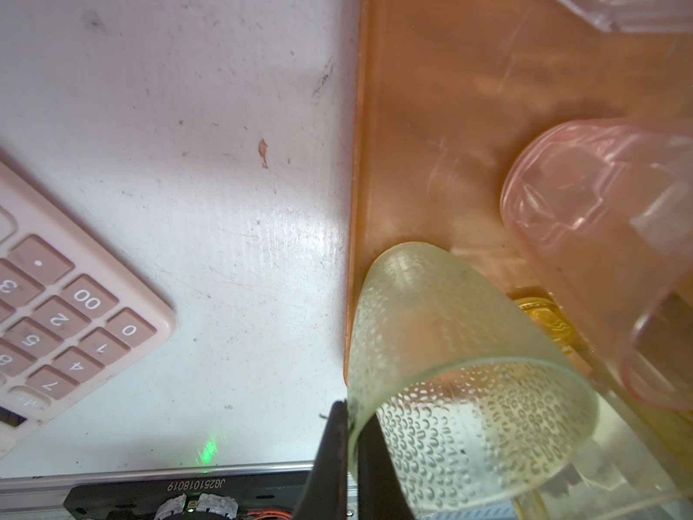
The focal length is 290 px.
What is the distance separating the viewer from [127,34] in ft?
0.32

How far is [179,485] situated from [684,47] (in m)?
0.38

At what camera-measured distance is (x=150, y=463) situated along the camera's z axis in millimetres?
231

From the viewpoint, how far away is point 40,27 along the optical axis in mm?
96

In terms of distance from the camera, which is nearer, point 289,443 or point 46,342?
point 46,342

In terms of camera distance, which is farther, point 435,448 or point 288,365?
point 288,365

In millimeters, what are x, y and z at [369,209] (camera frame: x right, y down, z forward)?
(11, -21, 131)

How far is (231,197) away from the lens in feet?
0.42

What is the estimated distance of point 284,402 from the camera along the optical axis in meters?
0.20

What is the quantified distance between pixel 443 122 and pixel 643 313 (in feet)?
0.28

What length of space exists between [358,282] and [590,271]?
9.3cm

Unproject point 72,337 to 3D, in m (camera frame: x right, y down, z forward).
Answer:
(-0.131, 0.034, 0.141)

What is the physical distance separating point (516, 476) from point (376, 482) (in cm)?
6.8

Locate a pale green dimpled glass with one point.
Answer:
[450,382]

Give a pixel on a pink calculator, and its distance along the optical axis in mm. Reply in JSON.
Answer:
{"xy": [22, 315], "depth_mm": 132}

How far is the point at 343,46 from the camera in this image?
0.10 metres

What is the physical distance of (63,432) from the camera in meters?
0.20

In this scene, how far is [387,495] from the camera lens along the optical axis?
2.37 inches
